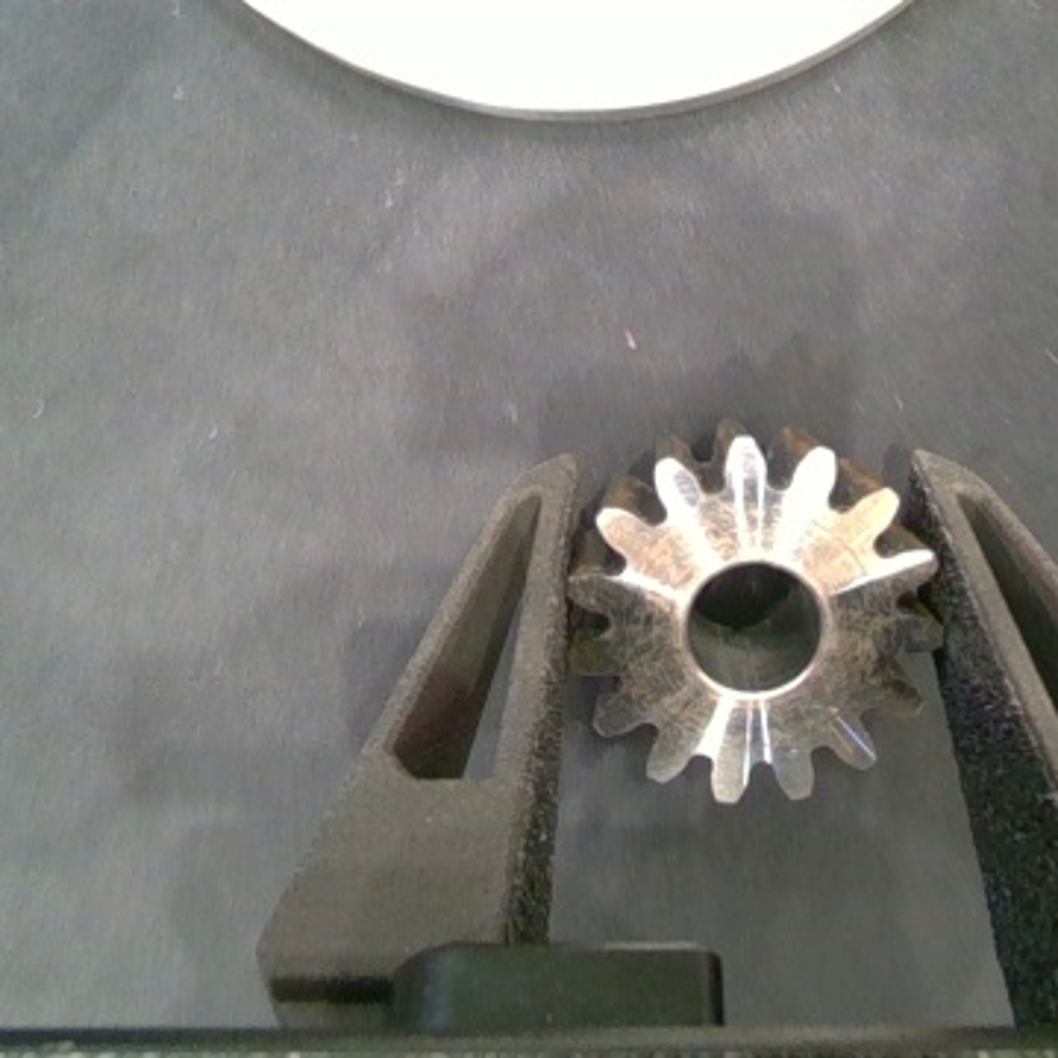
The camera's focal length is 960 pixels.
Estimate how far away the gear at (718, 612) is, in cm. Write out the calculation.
True span ≈ 3.6 cm
Edges: (595, 612), (921, 612)
Span in the image = 921 - 595 = 326 px
Depth = focal length · true span / span in the image = 960 · 3.6 / 326 = 10.6 cm
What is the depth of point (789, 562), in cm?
10.4
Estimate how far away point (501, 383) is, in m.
0.130
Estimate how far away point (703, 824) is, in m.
0.144
